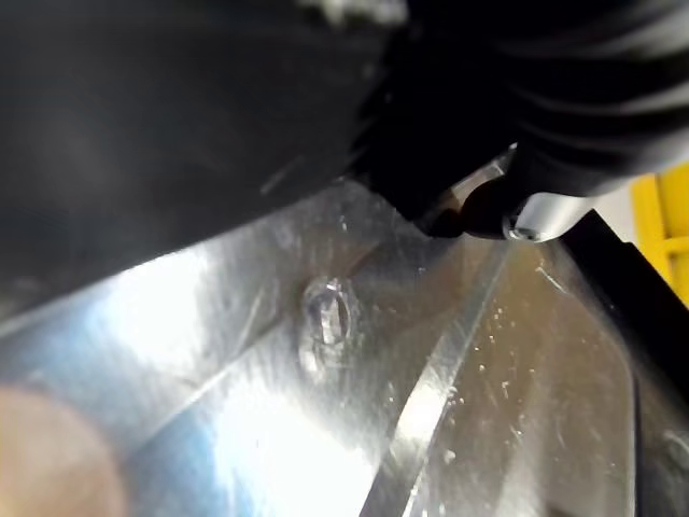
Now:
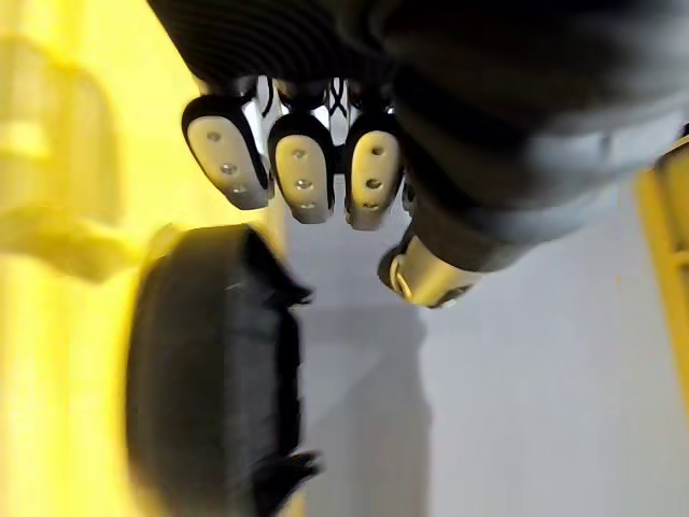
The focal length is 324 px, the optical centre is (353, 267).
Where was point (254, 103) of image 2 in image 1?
moved
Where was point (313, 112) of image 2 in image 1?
moved
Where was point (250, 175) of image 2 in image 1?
moved
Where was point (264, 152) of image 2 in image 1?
moved
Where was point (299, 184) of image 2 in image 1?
moved
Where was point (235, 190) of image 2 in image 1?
moved
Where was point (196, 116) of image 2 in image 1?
moved
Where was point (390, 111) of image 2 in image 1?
moved
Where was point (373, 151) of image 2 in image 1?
moved
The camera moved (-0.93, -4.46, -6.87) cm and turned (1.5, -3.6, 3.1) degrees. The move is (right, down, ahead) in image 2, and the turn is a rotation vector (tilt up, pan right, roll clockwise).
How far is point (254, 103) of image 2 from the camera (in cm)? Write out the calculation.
Match in image 1: it moved, so can't triangulate
Depth ≈ 8.8 cm
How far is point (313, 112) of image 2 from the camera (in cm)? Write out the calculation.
Match in image 1: it moved, so can't triangulate
Depth ≈ 8.7 cm
